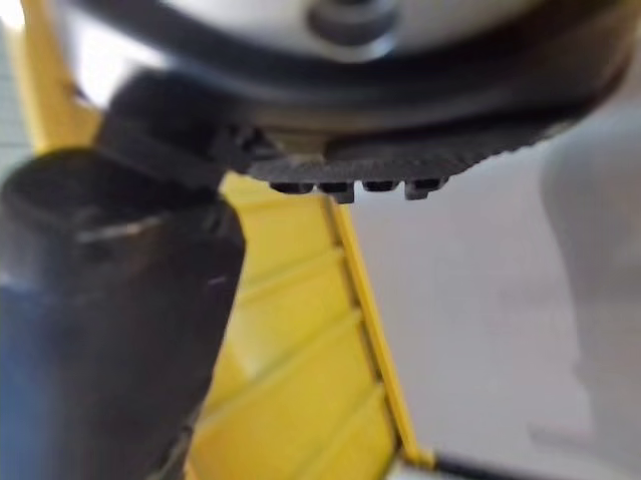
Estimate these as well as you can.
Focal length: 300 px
How much more depth does the spot at column 429, row 110 have than the spot at column 39, row 292 in meters?
0.030 m.
Say how far the spot at column 167, row 166 is from the spot at column 167, row 394. Give it in meters.
0.030 m.
What distance is the spot at column 200, row 129 from the camera at in meters?
0.063 m.
From where this photo was taken, how far away is the spot at column 167, row 166 in meters?
0.038 m.
